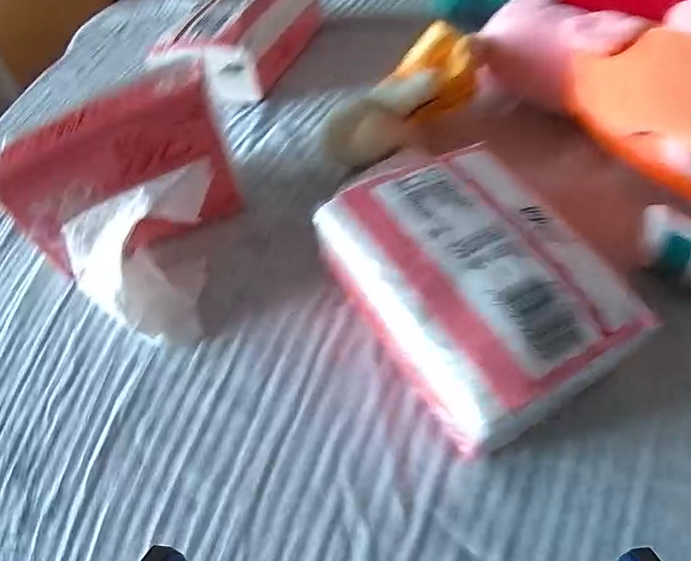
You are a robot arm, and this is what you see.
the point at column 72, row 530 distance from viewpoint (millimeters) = 190
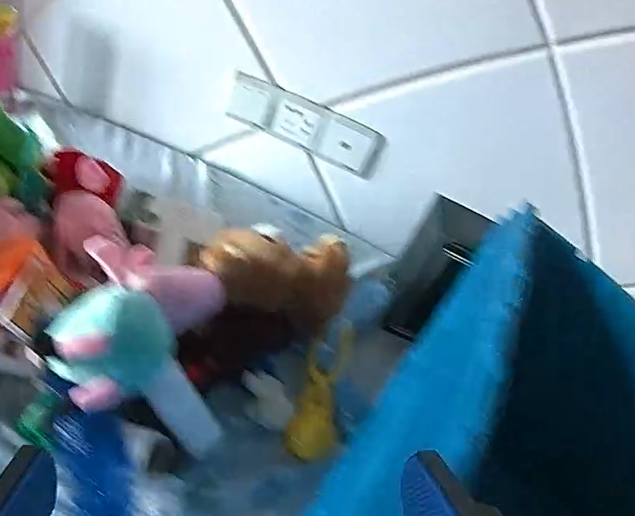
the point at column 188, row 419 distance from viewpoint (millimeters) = 395
